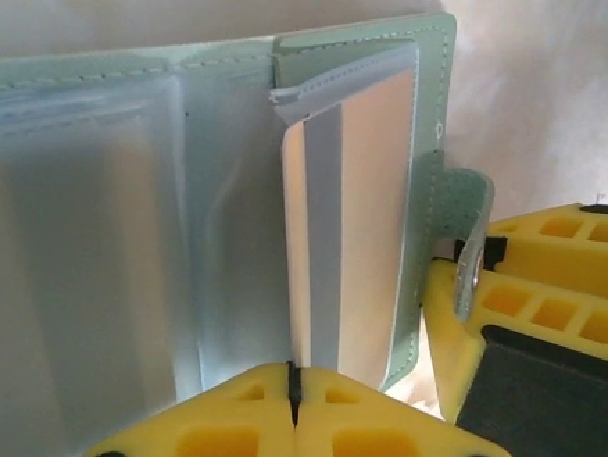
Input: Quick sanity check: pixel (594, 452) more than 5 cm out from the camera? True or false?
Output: True
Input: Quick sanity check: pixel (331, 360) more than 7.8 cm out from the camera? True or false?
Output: True
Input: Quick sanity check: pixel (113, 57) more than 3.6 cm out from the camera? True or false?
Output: True
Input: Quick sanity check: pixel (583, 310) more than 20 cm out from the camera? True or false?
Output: False
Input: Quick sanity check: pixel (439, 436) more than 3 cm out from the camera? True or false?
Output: True
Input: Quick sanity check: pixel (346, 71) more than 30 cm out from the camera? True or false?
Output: False
